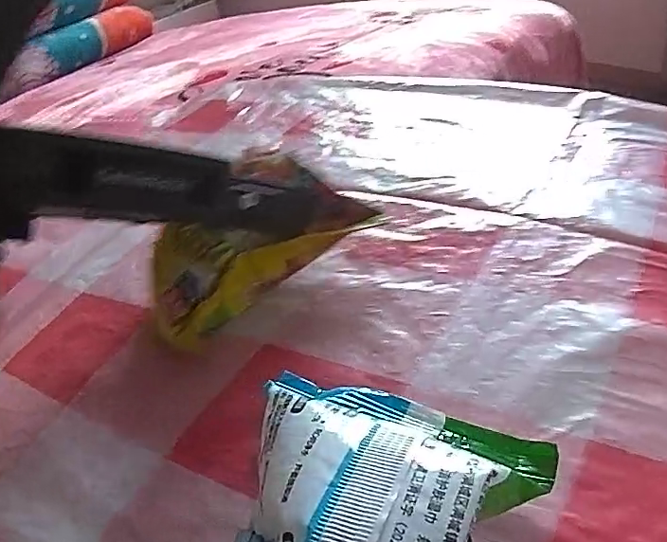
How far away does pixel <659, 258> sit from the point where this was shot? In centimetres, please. 21 centimetres
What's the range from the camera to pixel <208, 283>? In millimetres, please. 205 millimetres
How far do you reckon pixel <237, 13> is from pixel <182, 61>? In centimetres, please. 185 centimetres
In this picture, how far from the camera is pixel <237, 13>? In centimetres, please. 287 centimetres
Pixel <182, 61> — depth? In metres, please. 1.25 metres
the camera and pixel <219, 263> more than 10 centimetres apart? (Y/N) Y
